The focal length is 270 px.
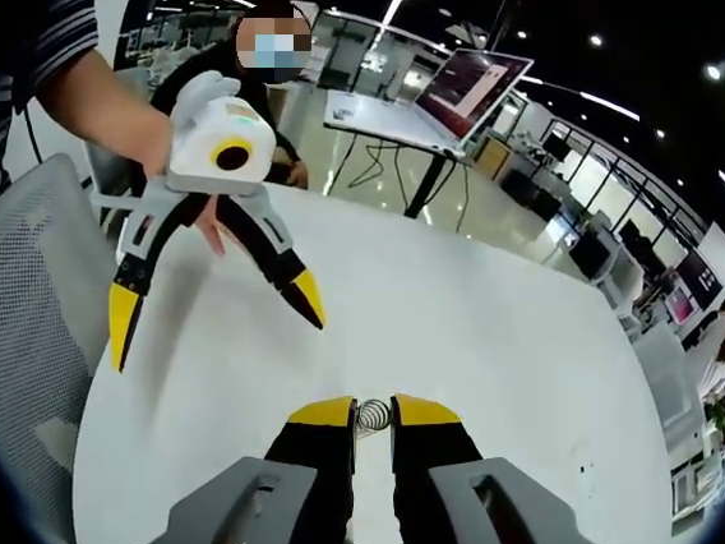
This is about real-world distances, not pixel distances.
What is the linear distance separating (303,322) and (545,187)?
531.9cm

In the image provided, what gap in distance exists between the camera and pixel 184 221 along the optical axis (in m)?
0.183

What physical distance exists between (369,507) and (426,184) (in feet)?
2.463

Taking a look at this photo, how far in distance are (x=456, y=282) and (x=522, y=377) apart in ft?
0.596

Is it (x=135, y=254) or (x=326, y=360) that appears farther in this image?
(x=326, y=360)

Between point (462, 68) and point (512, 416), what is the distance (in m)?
0.731

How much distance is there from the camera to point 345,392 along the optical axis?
0.231 meters

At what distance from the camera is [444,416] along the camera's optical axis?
0.081 m

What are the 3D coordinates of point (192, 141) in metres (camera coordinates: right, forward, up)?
(-0.106, 0.130, 0.083)

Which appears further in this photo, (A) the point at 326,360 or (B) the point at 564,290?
(B) the point at 564,290

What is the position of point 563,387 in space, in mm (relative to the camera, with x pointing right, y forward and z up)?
(324, 317, -183)

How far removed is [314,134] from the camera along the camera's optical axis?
2893mm

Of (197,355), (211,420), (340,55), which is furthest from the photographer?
(340,55)

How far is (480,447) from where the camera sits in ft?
0.722

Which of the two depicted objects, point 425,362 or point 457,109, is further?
point 457,109

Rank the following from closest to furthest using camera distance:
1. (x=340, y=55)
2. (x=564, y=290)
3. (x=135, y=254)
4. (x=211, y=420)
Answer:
1. (x=135, y=254)
2. (x=211, y=420)
3. (x=564, y=290)
4. (x=340, y=55)

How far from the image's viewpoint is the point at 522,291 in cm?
47.0

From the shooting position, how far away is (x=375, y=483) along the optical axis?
17.4cm

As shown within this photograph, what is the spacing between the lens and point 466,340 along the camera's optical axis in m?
0.328

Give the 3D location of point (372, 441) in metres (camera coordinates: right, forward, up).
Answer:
(0.008, 0.203, -0.147)

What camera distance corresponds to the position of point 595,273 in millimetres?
2998

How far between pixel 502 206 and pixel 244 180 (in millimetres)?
4369

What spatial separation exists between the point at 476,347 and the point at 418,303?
3.94 inches
